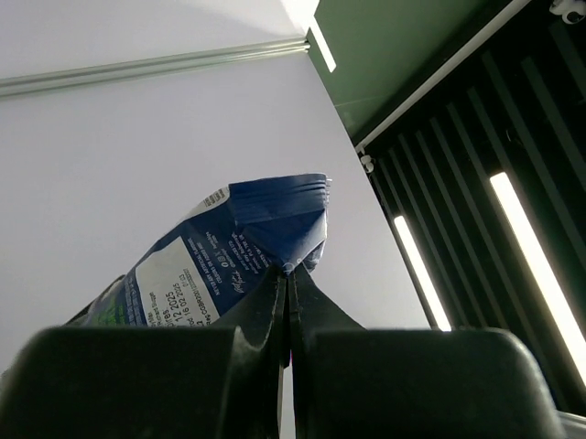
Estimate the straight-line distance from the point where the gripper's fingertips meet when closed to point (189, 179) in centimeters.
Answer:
73.7

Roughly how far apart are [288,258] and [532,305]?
3.04 metres

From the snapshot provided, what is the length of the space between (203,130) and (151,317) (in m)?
0.79

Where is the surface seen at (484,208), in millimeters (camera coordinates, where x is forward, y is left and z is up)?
(2663, -1429, 111)

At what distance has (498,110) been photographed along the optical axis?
245.6cm

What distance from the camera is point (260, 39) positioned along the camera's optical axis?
95.0 cm

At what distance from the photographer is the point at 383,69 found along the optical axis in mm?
2650

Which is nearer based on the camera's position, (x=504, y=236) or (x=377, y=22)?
(x=377, y=22)

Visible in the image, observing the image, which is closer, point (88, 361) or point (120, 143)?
point (88, 361)

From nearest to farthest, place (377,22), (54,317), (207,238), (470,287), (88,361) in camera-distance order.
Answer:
1. (88,361)
2. (207,238)
3. (54,317)
4. (377,22)
5. (470,287)

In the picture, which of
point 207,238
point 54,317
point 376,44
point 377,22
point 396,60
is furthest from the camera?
point 396,60

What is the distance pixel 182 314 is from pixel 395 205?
3.31 m

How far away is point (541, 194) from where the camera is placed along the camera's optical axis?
7.792 ft

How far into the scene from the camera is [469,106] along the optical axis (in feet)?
8.71

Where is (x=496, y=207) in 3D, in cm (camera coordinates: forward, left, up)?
(260.3, -148.5, 11.5)

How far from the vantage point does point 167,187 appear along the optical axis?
0.81m

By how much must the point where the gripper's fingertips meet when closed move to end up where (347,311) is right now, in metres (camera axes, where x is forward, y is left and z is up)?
(0.718, -0.130, -0.196)

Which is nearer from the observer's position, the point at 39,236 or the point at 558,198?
the point at 39,236

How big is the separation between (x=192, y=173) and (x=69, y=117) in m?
0.29

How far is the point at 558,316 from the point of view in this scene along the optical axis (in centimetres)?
243.1

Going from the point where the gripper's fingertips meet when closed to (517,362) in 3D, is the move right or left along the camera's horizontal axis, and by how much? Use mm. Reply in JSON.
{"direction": "right", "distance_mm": 23}

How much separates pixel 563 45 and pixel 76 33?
247.8 centimetres

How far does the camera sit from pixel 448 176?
2882 millimetres

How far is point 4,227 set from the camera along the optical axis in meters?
0.70

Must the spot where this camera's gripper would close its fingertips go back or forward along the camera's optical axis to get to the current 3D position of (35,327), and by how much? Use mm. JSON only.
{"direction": "forward", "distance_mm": 520}

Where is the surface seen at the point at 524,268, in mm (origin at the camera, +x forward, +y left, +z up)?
(2558, -1662, -331)

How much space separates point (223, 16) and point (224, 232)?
2.745ft
